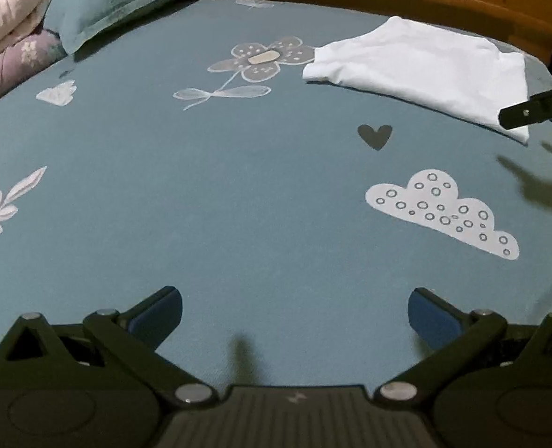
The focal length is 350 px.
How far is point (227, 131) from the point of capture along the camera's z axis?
0.35 metres

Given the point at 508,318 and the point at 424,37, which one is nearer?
the point at 508,318

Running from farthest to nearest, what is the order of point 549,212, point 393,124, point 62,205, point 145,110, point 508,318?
point 145,110, point 393,124, point 62,205, point 549,212, point 508,318

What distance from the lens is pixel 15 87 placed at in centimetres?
57.9

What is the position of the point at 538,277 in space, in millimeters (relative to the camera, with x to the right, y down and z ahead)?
(198, 45, 202)

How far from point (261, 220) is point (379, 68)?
0.853 feet

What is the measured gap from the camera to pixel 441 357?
7.1 cm

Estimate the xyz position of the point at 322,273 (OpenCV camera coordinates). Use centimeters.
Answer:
(3.1, 3.4, 23.1)

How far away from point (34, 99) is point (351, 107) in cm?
56.9

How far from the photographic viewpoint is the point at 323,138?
1.075 ft

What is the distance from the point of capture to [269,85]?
1.345ft

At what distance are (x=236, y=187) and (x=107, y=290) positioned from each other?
0.450ft

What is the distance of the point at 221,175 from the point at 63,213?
0.16 metres

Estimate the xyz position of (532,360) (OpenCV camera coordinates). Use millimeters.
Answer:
(60, 34, 59)

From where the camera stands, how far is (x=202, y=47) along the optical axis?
0.53 metres

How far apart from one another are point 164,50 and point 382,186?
49.0cm

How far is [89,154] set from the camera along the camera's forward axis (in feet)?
1.13

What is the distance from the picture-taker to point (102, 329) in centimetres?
8.3

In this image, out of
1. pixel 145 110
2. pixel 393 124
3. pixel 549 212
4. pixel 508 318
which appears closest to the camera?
pixel 508 318

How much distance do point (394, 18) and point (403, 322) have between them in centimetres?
52.1

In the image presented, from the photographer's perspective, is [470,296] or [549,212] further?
[549,212]

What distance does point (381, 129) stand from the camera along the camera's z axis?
1.079 ft

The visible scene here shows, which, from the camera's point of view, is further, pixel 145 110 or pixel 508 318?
pixel 145 110
